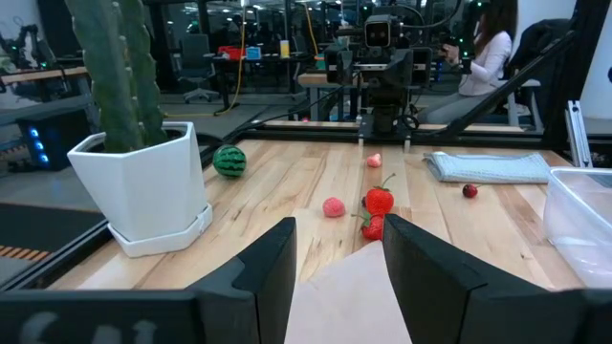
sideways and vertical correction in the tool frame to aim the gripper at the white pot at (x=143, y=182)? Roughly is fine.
left: 20 cm / down: 7 cm

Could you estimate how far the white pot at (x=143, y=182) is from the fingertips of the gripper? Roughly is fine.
31 cm

